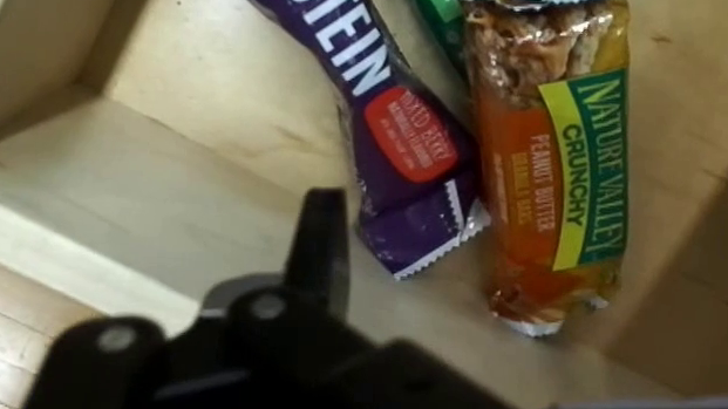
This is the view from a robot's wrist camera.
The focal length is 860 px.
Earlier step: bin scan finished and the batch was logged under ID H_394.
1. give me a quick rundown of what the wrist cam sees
A pale wooden box or tray holds a few wrapped snack bars, including a purple mixed berry protein bar and an orange Nature Valley peanut butter one. A bit of green wrapper shows between them at the top. Black gripper parts cover the bottom of the view.
2. Which one is less deep in the scene, the point at (168, 355) or the point at (619, 129)?
point at (168, 355)
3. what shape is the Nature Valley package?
It's a long, narrow rectangle with crimped ends.
4. What distance separates the orange peanut butter granola bar at pixel (545, 176) from the camera in cm? Just the number.
24.1
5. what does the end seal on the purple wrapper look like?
It has a zigzag, saw-tooth cut edge with a whitish strip along it.
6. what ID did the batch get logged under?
H_394
